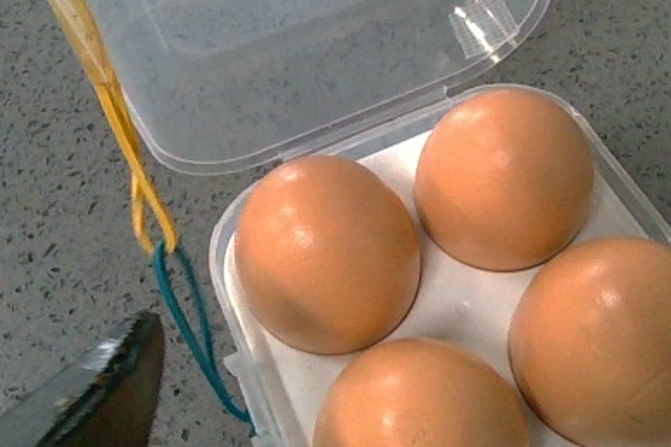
> Tell the distance of the fingers tips to the egg at (421, 440). Measure in cm. Format: JSON
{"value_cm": 2.9}
